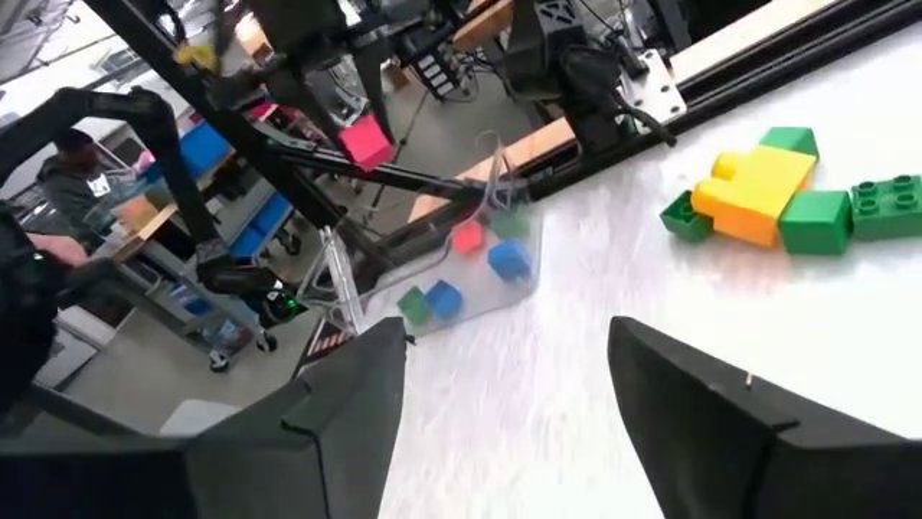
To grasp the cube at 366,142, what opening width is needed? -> 2.9 cm
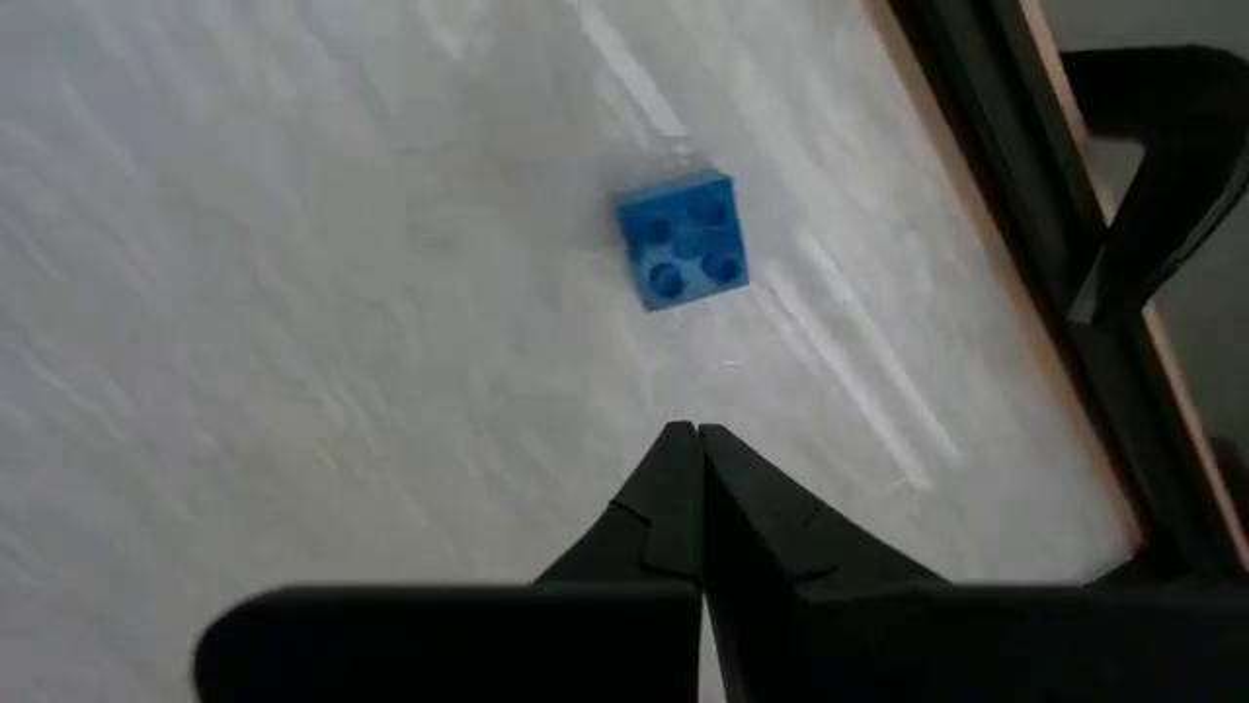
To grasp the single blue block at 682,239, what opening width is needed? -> 3.4 cm
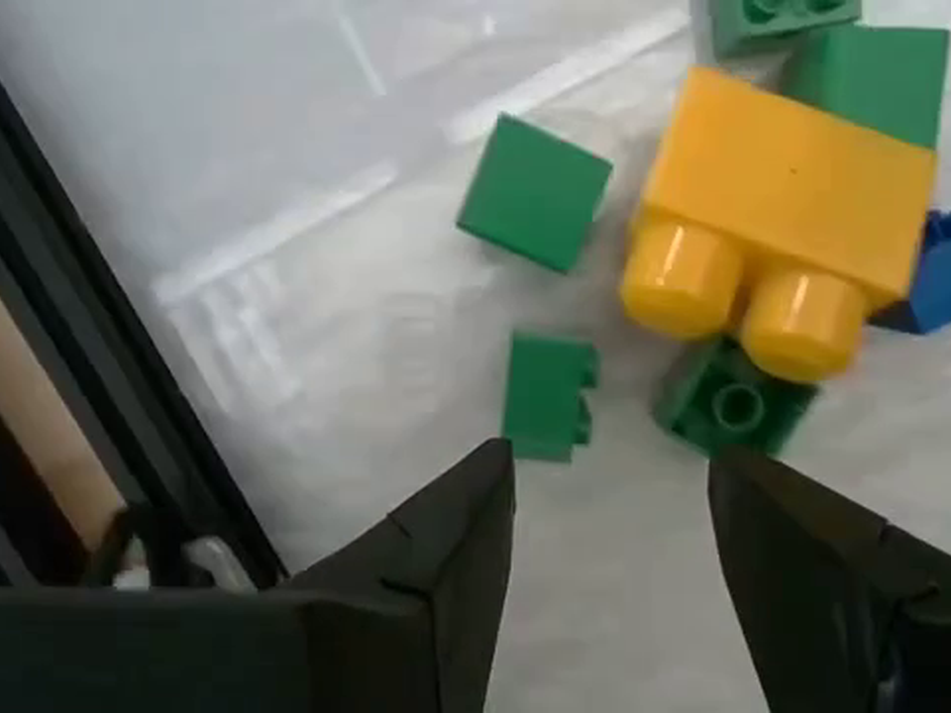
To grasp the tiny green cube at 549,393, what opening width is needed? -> 2.0 cm
